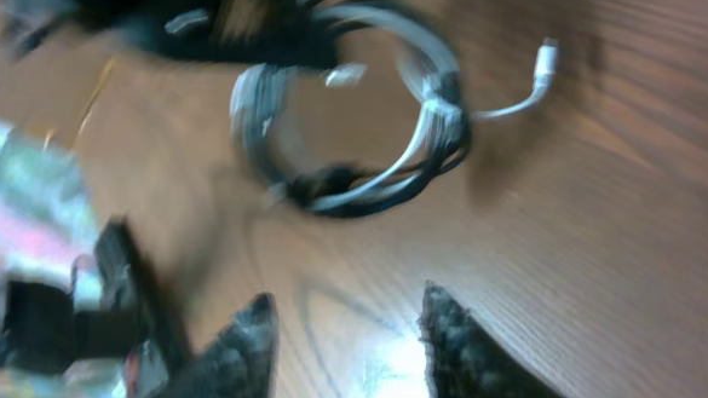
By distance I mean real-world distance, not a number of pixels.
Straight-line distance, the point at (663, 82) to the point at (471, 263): 16 cm.
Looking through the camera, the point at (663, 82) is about 23 cm away.
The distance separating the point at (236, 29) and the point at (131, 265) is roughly 45 cm.
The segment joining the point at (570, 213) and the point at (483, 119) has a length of 9 cm.
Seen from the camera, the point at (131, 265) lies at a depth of 50 cm.
